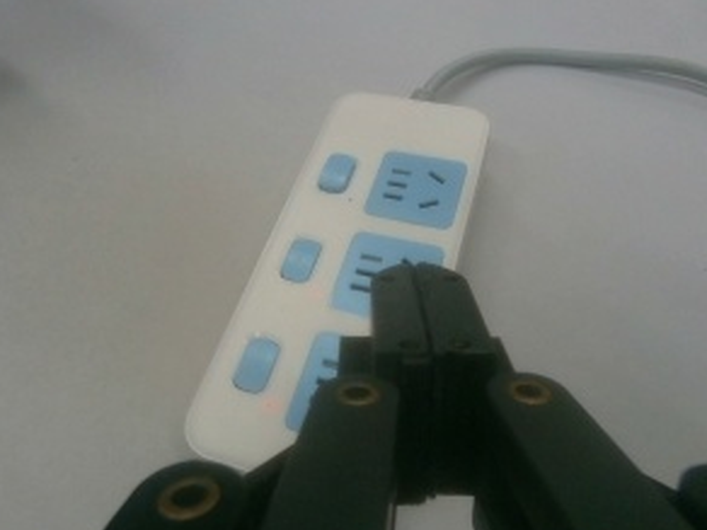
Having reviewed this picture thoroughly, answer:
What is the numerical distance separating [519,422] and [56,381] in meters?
0.202

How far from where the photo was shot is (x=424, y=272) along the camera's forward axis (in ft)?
0.413

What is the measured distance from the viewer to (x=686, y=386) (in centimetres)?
18.5

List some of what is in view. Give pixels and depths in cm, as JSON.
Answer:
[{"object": "strip", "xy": [255, 310], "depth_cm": 18.5}]

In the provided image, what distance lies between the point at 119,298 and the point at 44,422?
5.5 cm

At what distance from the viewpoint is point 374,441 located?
2.46 inches

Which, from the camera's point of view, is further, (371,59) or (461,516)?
(371,59)

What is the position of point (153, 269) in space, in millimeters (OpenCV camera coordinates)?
(-88, 2, 235)

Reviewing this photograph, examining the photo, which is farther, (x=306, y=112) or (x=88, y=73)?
(x=88, y=73)

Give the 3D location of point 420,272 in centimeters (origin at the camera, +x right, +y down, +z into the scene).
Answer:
(1.6, 0.2, 12.6)

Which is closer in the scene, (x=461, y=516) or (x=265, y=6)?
(x=461, y=516)

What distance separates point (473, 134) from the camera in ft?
0.721

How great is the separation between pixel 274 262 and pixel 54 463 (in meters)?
0.109

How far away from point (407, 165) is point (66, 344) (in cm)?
15.8

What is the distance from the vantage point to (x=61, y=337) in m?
0.221

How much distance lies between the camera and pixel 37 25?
345 mm

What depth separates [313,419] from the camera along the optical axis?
0.221ft

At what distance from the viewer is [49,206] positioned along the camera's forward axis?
0.260m
